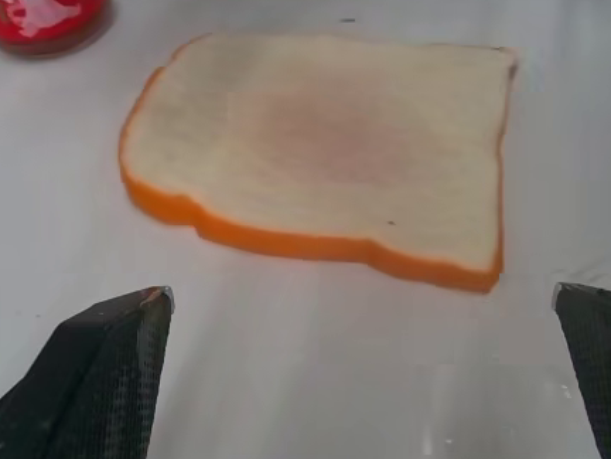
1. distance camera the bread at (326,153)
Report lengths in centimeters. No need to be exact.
About 20 centimeters.
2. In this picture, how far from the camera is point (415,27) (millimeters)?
About 254 millimeters.
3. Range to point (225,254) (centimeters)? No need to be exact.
About 19 centimeters.
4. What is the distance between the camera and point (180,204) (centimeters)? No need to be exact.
About 19 centimeters.
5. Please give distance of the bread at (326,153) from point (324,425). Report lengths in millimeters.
About 95 millimeters.
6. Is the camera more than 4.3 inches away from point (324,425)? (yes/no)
Yes.
